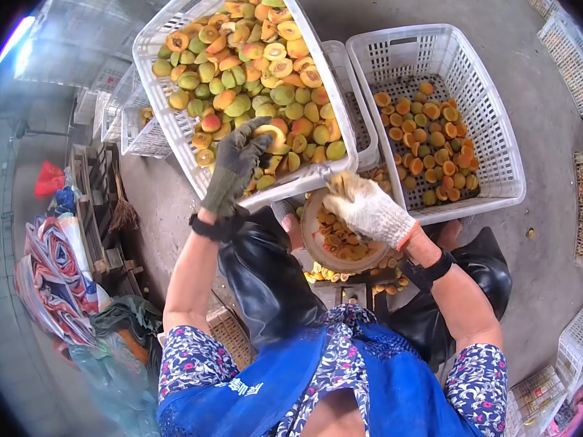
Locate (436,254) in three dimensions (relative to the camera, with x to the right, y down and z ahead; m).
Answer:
(0.187, 0.045, 0.245)

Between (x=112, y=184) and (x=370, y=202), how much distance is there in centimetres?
197.8

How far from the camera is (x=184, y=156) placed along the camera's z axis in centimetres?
44.5

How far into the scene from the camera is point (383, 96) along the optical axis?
0.638 m

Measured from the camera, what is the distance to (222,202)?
1.023ft

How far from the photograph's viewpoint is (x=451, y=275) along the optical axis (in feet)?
0.759

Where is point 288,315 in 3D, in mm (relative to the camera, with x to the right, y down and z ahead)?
(-7, 192, 416)

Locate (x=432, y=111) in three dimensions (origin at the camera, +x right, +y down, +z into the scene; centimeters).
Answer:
(46.0, -35.8, 57.3)

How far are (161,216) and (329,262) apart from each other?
1.021 meters

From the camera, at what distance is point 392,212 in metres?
0.268

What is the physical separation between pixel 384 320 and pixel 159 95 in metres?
0.691

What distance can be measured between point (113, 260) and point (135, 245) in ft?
0.698

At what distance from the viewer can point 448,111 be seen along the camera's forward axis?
536 mm

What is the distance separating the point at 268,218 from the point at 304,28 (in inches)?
18.31

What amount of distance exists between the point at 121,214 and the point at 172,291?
137.3 cm

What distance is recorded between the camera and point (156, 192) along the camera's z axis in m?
1.151

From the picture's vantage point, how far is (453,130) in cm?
54.4

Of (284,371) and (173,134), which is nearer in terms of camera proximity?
(284,371)

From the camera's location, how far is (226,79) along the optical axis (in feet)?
1.373
